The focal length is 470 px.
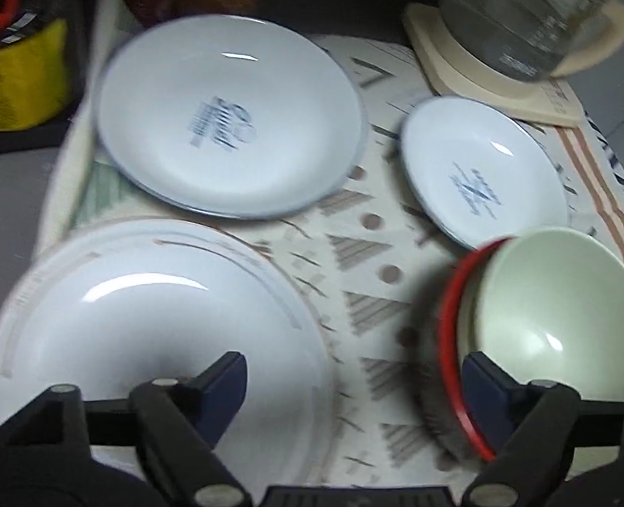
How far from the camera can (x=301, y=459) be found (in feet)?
0.817

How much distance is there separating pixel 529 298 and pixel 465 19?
0.932 ft

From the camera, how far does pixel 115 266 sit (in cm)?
27.2

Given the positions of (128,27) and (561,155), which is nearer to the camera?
(128,27)

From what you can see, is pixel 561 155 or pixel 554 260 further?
pixel 561 155

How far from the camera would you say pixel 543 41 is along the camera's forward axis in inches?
14.66

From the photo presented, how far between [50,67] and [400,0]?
1.312 feet

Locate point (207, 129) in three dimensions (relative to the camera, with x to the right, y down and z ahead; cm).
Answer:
(-8.4, -9.7, 35.4)

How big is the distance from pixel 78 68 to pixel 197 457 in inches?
11.07

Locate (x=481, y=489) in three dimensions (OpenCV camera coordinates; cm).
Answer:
(2.5, 3.6, 6.1)

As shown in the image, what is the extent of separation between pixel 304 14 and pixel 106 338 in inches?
14.36

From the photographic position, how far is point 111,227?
272 millimetres

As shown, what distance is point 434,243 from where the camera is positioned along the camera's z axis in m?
0.365

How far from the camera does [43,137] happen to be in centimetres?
30.0

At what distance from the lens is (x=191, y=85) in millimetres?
364

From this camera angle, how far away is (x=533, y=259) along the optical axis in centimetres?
27.2

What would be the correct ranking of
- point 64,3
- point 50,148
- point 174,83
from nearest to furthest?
point 64,3 < point 50,148 < point 174,83

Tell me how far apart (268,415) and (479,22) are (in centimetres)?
38.9

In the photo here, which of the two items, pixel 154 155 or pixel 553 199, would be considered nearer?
pixel 154 155

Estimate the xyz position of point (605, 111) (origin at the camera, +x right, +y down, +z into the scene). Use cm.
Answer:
(67.9, -33.7, 90.8)

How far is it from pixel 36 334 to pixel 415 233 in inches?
11.07

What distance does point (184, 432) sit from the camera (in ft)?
0.261

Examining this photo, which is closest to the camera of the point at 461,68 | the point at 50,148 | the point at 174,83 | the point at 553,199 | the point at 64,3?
the point at 64,3
